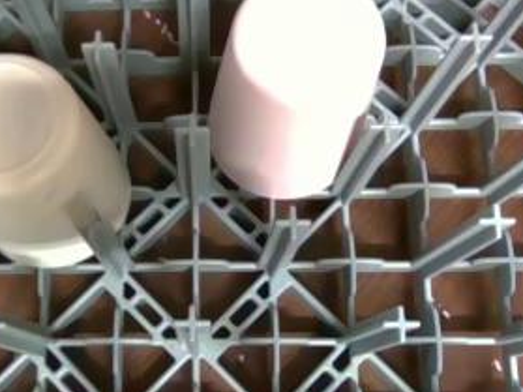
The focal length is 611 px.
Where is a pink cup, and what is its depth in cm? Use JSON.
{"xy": [294, 75], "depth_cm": 22.5}
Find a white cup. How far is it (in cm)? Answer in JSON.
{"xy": [27, 160], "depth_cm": 21.7}
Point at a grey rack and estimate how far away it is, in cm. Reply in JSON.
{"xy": [192, 338], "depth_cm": 28.7}
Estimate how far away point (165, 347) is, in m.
0.302
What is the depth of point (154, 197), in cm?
30.8
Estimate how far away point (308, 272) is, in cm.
30.6
